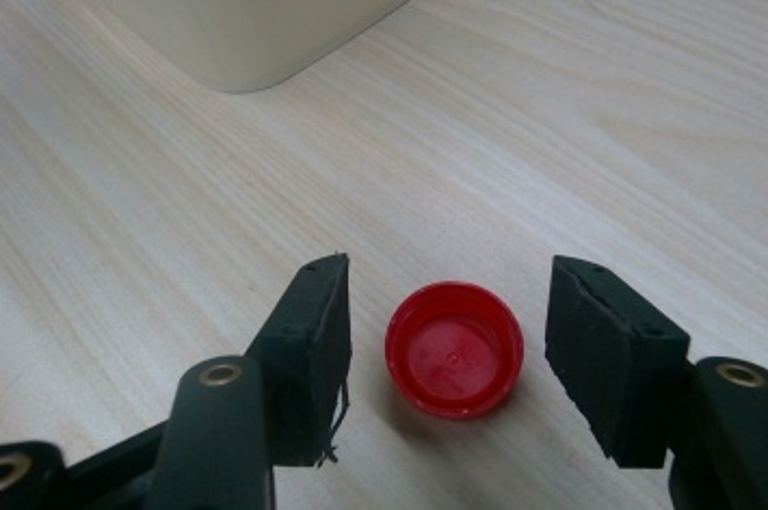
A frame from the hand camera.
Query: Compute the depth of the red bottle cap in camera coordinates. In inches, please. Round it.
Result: 5in.
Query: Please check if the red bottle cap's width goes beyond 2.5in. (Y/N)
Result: N.
